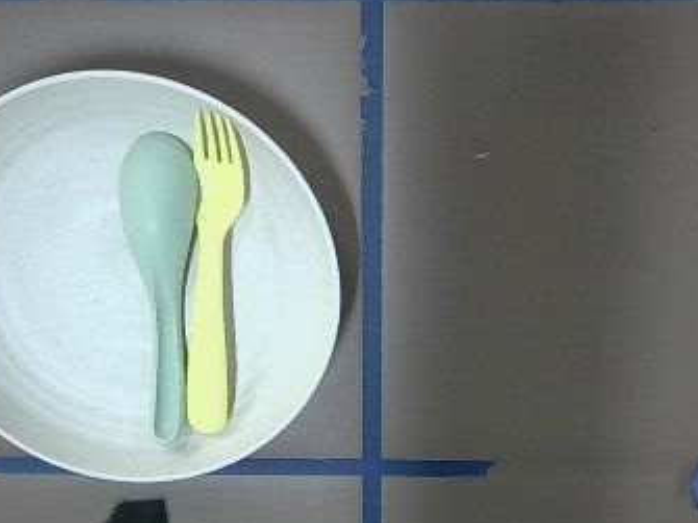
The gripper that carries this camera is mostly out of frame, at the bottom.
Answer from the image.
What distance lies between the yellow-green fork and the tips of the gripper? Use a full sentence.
From the end effector fingertips to the yellow-green fork it is 31.4 cm.

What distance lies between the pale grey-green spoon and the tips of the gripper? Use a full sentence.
From the end effector fingertips to the pale grey-green spoon it is 31.5 cm.

